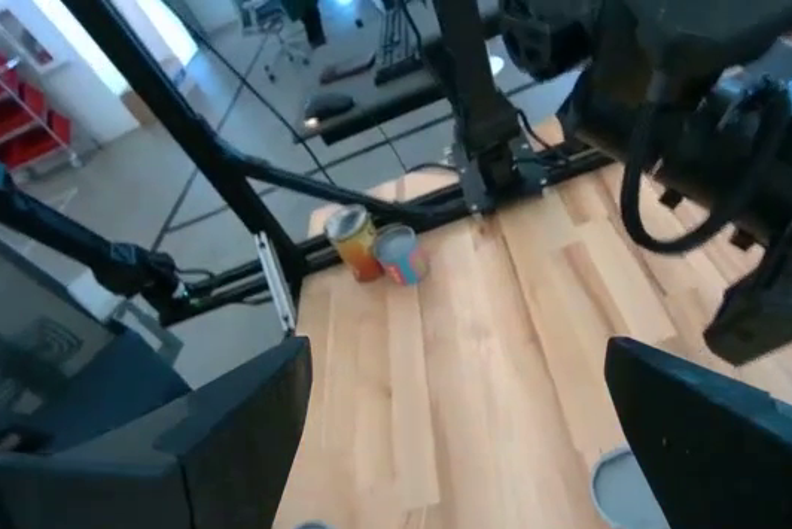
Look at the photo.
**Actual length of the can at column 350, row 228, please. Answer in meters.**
0.113

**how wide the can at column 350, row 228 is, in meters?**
0.057

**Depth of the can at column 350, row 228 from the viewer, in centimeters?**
69.6

